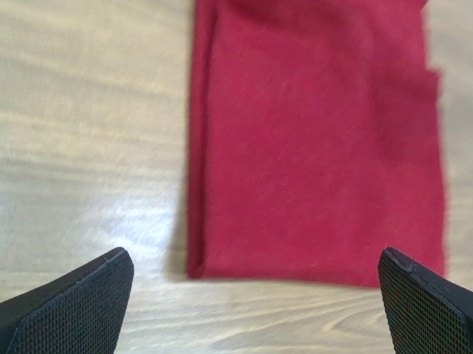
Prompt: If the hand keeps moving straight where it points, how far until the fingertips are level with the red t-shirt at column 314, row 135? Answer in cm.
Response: 17.3 cm

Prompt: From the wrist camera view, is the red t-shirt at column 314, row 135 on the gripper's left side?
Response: no

